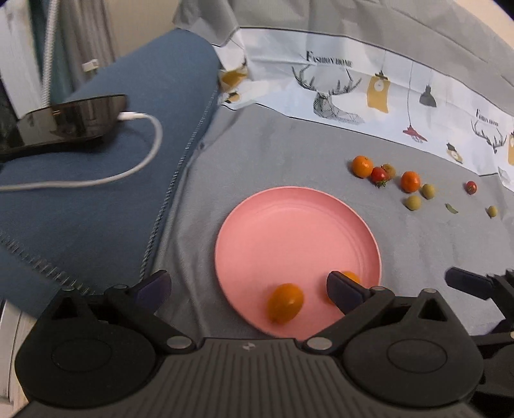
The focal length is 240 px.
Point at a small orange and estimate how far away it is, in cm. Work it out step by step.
Pixel: (286, 301)
Edges: (272, 322), (297, 285)
Size in pixels = sqrt((297 - 272)^2 + (322 - 285)^2) = 45 px
Physical size: about 4.5 cm
Depth = focal length * physical size / size in pixels = 240 * 4.5 / 45 = 24.0 cm
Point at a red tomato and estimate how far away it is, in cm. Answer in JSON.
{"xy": [379, 174], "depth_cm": 37.2}
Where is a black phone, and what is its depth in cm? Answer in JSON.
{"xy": [65, 126], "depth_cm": 16.6}
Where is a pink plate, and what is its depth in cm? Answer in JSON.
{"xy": [291, 234], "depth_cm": 30.3}
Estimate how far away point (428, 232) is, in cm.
31.9
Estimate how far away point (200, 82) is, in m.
0.375
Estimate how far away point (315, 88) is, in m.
0.540
